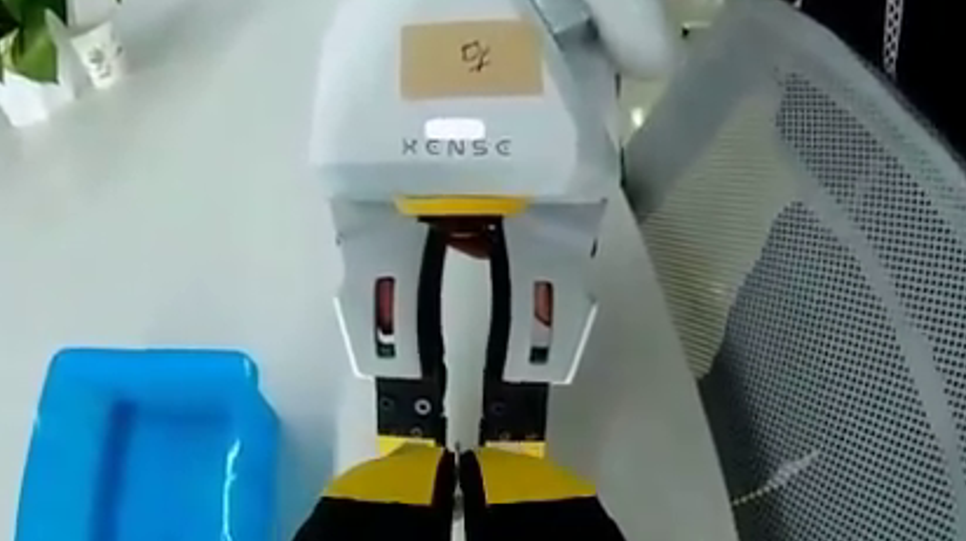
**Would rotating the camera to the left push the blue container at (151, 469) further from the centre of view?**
No

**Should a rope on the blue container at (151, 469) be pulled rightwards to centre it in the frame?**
Yes

